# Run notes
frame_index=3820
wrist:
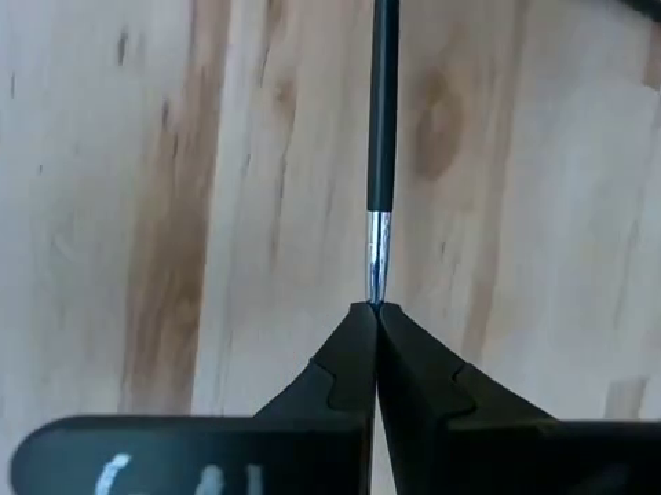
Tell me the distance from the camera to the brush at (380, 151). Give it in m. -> about 0.110 metres
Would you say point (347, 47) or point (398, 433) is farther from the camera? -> point (347, 47)
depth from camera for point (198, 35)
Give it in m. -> about 0.100 metres
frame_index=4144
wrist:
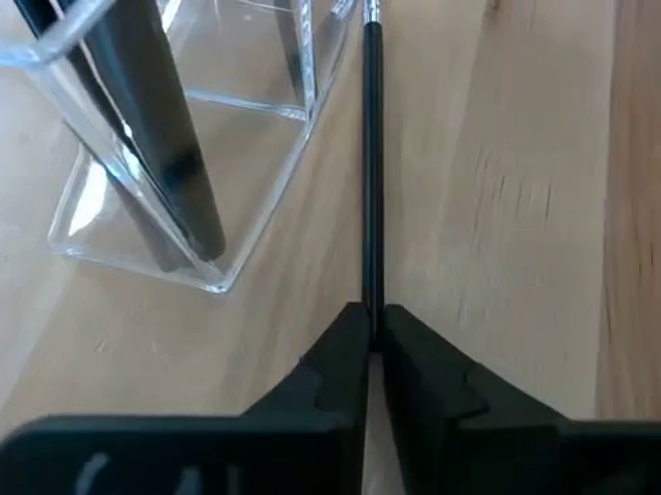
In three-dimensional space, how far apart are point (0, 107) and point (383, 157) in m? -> about 0.104 metres
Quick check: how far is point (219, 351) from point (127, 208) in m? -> about 0.043 metres
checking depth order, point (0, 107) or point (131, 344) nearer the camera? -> point (131, 344)
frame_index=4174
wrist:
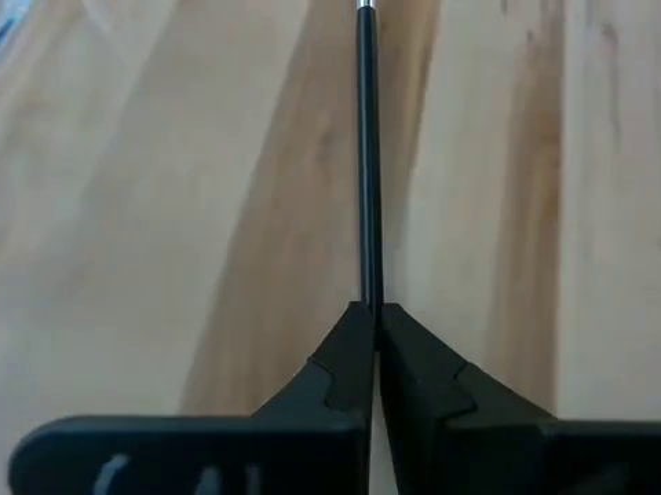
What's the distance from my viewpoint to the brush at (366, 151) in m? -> about 0.108 metres
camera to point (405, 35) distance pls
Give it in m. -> about 0.120 metres
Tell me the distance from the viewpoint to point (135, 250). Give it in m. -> about 0.097 metres
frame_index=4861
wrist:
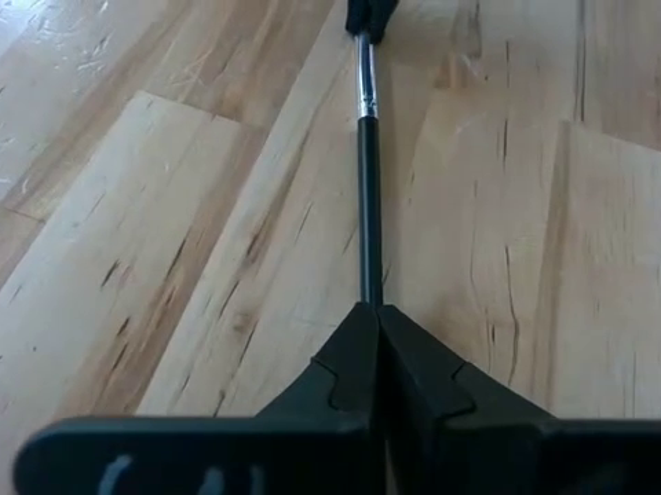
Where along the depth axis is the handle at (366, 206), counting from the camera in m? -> about 0.114 metres
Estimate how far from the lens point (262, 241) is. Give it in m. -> about 0.113 metres
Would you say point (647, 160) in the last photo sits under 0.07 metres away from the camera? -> no
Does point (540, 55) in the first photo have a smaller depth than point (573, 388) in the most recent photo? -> no
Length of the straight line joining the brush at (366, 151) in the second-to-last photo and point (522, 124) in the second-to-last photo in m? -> about 0.042 metres
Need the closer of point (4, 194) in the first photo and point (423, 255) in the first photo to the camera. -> point (4, 194) in the first photo
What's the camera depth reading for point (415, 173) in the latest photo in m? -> about 0.124 metres
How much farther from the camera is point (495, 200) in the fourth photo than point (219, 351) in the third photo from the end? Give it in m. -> 0.024 metres
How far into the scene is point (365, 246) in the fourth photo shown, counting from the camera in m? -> about 0.110 metres
